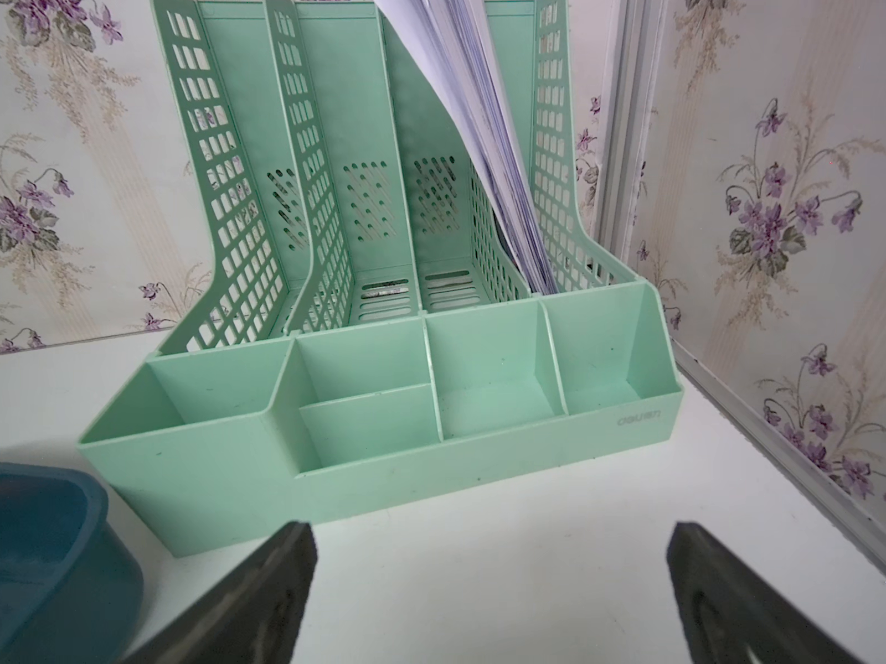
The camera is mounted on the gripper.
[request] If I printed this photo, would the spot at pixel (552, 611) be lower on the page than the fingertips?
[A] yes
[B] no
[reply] [A] yes
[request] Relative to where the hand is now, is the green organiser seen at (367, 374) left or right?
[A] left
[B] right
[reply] [A] left
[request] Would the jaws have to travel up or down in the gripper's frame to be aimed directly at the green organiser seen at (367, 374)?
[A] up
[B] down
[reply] [B] down
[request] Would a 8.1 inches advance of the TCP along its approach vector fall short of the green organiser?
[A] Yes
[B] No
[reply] [B] No
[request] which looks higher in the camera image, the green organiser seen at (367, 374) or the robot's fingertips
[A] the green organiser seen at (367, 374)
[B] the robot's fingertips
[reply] [A] the green organiser seen at (367, 374)
